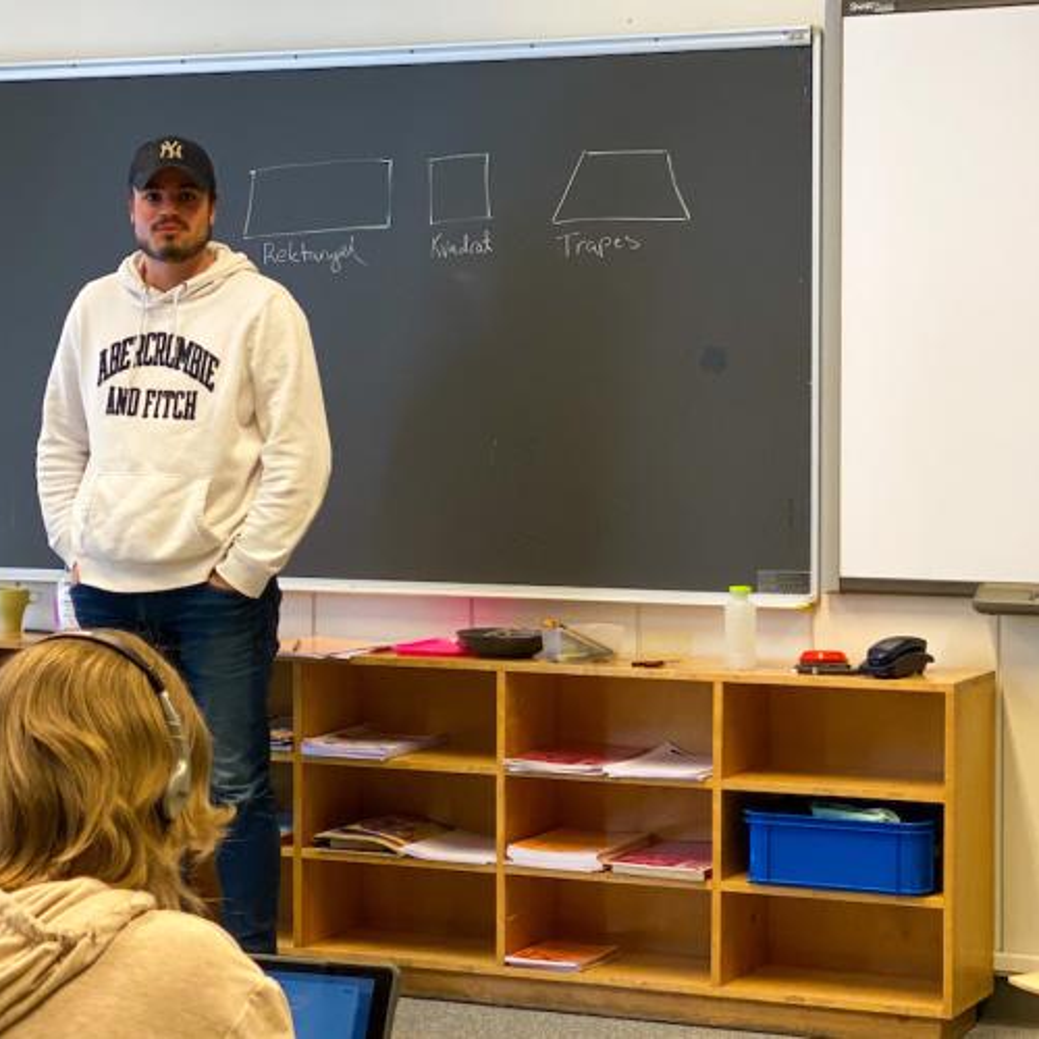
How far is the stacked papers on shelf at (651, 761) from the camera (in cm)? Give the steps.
Opposite edges: (604, 765), (713, 769)
Physical size ≈ 22.7 cm
Size in pixels = √((713 - 604)² + (769 - 765)²) = 109 px
Focal length ≈ 2110 px
Distance = focal length · physical size / size in pixels = 2110 · 22.7 / 109 = 439.4 cm
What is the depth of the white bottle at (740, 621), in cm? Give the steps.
Opposite edges: (740, 584), (740, 668)
Physical size ≈ 17.3 cm
Size in pixels = 668 - 584 = 84 px
Distance = focal length · physical size / size in pixels = 2110 · 17.3 / 84 = 434.6 cm
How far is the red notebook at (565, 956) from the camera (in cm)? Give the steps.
Opposite edges: (504, 955), (610, 955)
Physical size ≈ 22.5 cm
Size in pixels = 610 - 504 = 106 px
Distance = focal length · physical size / size in pixels = 2110 · 22.5 / 106 = 447.9 cm
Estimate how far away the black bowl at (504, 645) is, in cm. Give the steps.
Opposite edges: (457, 643), (542, 643)
Physical size ≈ 18.0 cm
Size in pixels = 542 - 457 = 85 px
Distance = focal length · physical size / size in pixels = 2110 · 18.0 / 85 = 446.8 cm
